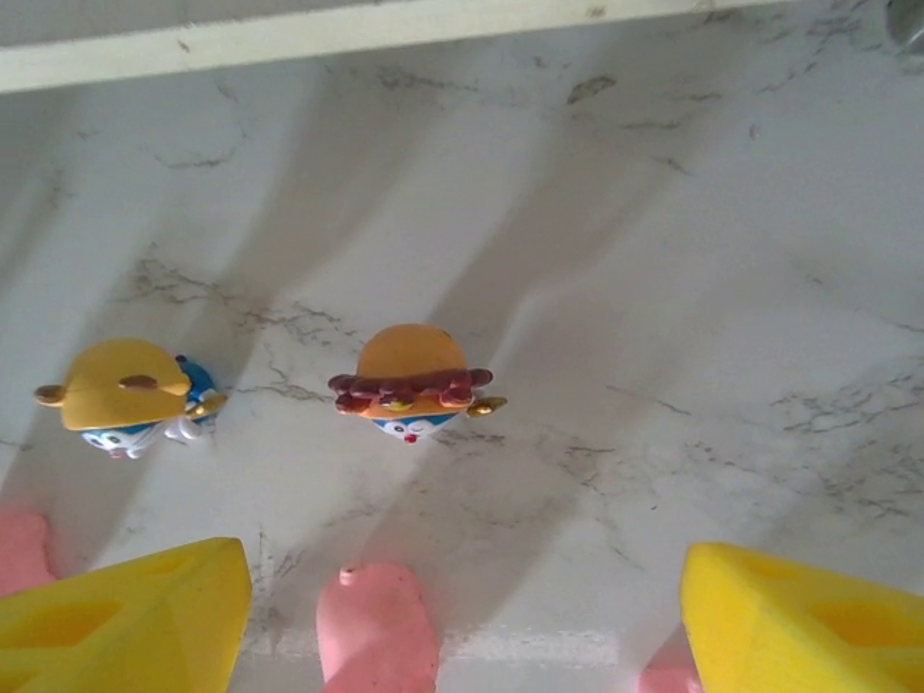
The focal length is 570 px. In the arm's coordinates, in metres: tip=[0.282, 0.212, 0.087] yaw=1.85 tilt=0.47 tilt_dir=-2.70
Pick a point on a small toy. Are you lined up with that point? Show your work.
Small toy: pixel (412, 383)
Where the gripper would land: (488, 482)
Offset right in the image: about -0.014 m
Offset up in the image: about 0.030 m
Image right, in the arm's axes = (cos(yaw), sin(yaw)) = (cos(1.85), sin(1.85)) = (-0.276, 0.961)
Image up, in the arm's axes = (-sin(yaw), cos(yaw)) = (-0.961, -0.276)
Move = offset right * image right + offset up * image up = -0.014 * (-0.276, 0.961) + 0.030 * (-0.961, -0.276) = (-0.025, -0.022) m
Target = tip + move = (0.282, 0.212) + (-0.025, -0.022) = (0.257, 0.190) m
Distance to move = sqrt((-0.025)^2 + (-0.022)^2) = 0.033 m
Lined up (within 0.02 m)? 0.033 >= 0.02, so no
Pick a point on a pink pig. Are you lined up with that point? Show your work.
Pink pig: pixel (377, 638)
Where the gripper would land: (488, 482)
Offset right in the image: about -0.027 m
Offset up in the image: about -0.036 m
Image right, in the arm's axes = (cos(yaw), sin(yaw)) = (cos(1.85), sin(1.85)) = (-0.276, 0.961)
Image up, in the arm's axes = (-sin(yaw), cos(yaw)) = (-0.961, -0.276)
Move = offset right * image right + offset up * image up = -0.027 * (-0.276, 0.961) + (-0.036) * (-0.961, -0.276) = (0.042, -0.016) m
Target = tip + move = (0.282, 0.212) + (0.042, -0.016) = (0.324, 0.196) m
Distance to move = sqrt(0.042^2 + (-0.016)^2) = 0.045 m
Lined up (within 0.02 m)? 0.045 >= 0.02, so no
